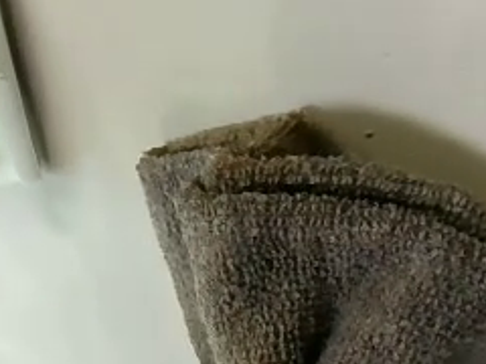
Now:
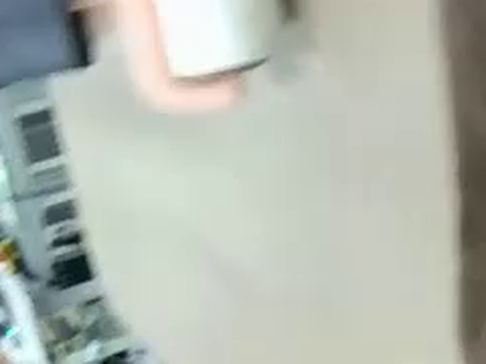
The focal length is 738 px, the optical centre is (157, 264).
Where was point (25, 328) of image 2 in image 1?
out of view
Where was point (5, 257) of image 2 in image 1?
out of view
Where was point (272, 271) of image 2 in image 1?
out of view
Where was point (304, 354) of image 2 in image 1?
out of view
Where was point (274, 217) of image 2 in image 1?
out of view
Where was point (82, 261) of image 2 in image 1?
out of view
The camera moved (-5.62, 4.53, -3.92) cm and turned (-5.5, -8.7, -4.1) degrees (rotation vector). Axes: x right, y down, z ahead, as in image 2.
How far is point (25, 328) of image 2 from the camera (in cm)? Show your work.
Same point in image 1: out of view, so can't triangulate
Depth by eye ≈ 228.8 cm
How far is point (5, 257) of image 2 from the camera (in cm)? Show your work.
Same point in image 1: out of view, so can't triangulate
Depth by eye ≈ 223.6 cm
